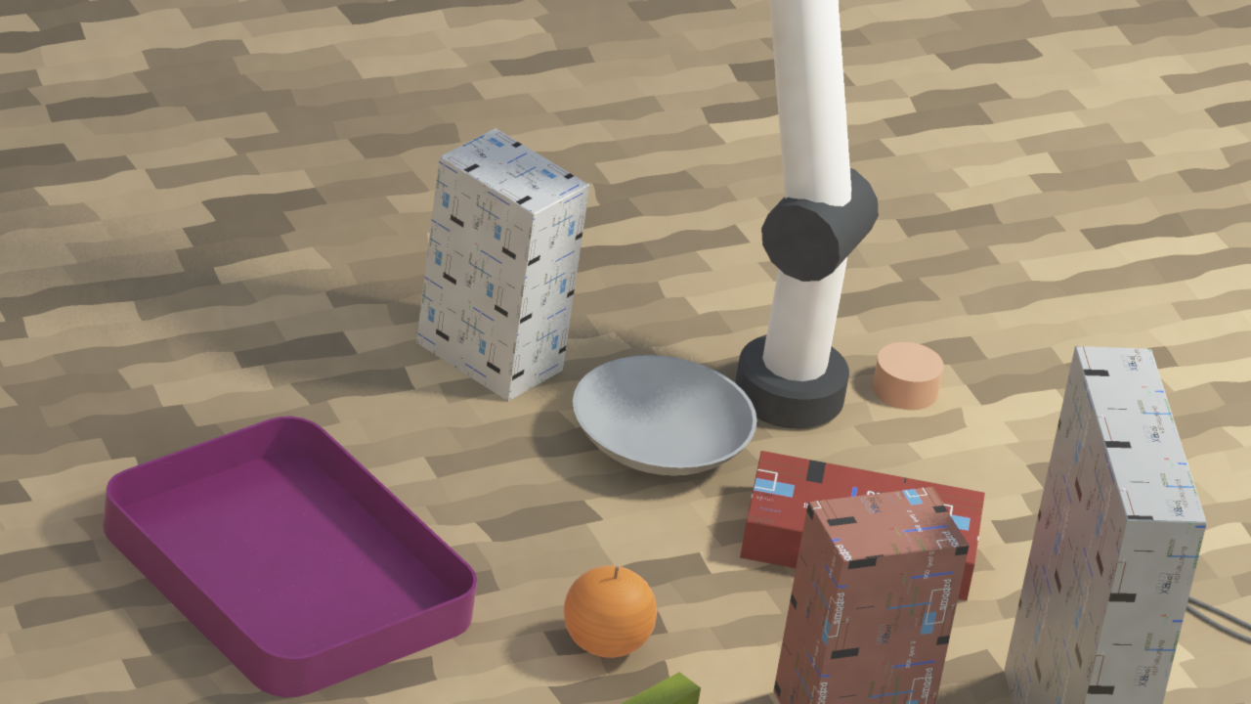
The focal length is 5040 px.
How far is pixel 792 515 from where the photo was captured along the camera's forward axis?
146.17 inches

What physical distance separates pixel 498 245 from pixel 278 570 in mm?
317

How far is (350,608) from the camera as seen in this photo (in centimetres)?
361.3

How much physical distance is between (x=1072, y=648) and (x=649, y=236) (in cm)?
71.7

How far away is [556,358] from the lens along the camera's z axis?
3.866 meters

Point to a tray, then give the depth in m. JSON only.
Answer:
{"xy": [289, 555], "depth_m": 3.653}

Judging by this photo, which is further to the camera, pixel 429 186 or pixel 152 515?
pixel 429 186

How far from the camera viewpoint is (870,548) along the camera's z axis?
11.373ft

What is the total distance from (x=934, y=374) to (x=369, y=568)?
1.662 feet

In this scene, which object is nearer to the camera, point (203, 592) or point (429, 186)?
point (203, 592)

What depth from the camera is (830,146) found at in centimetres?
373.8

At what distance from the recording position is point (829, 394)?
3.848 m

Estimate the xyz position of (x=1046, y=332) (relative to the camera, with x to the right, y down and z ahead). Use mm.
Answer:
(334, -15, 4005)

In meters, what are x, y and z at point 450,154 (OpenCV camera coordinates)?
(-0.132, -0.148, 3.789)

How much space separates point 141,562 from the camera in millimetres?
3617

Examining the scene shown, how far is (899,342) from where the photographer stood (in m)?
3.922

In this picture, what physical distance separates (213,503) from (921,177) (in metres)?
0.765

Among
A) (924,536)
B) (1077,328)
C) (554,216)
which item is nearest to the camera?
(924,536)

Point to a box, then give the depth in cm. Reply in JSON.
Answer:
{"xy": [501, 263], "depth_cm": 378.5}
